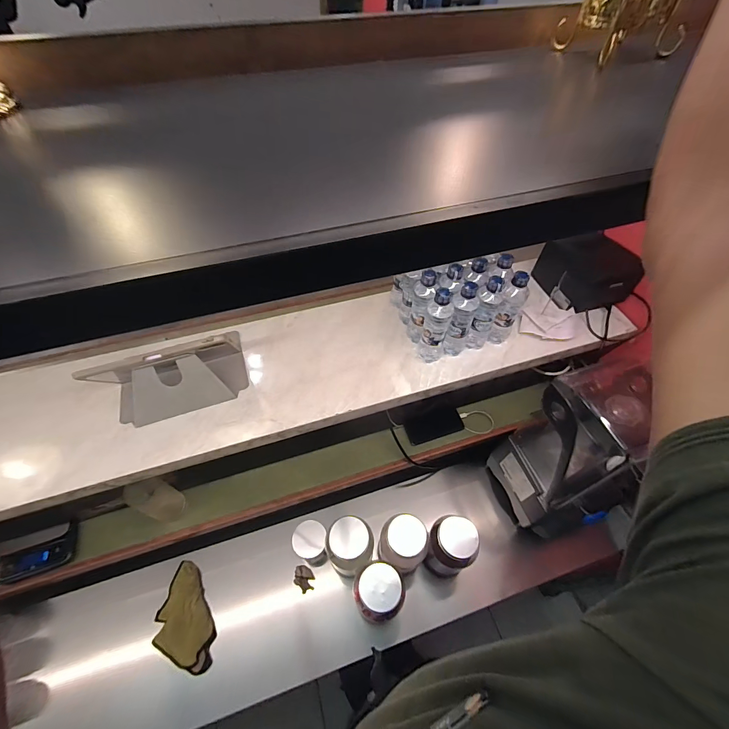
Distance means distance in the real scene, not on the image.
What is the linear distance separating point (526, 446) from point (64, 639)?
1438mm

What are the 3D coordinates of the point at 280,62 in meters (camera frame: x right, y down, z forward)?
(-0.109, -0.393, 0.450)

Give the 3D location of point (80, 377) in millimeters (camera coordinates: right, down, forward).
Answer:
(-498, 23, 607)

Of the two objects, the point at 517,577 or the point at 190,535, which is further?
the point at 517,577

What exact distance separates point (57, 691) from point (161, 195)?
1322mm

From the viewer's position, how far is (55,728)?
91.9 centimetres

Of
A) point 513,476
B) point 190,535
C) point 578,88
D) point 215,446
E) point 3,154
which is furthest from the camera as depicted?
point 513,476

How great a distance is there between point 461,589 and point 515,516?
1.680 ft

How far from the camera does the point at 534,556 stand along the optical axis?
3.331 ft

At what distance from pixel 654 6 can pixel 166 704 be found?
193.6 centimetres

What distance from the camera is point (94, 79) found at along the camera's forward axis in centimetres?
43.2

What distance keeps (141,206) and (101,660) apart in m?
1.283

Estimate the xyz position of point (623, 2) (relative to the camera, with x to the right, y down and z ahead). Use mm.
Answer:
(312, -437, 417)

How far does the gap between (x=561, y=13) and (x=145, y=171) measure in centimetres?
66.1

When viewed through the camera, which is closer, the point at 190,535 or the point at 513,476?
the point at 190,535

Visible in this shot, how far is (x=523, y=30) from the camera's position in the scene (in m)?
0.501

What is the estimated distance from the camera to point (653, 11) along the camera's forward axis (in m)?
0.443

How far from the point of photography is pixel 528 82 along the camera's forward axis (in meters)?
0.542

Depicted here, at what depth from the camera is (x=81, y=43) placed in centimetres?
40.0

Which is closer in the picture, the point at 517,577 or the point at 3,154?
the point at 3,154

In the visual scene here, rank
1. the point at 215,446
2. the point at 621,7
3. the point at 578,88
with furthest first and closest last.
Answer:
the point at 215,446, the point at 578,88, the point at 621,7

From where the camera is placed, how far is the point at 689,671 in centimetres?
13.6

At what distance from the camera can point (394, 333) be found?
0.881 m
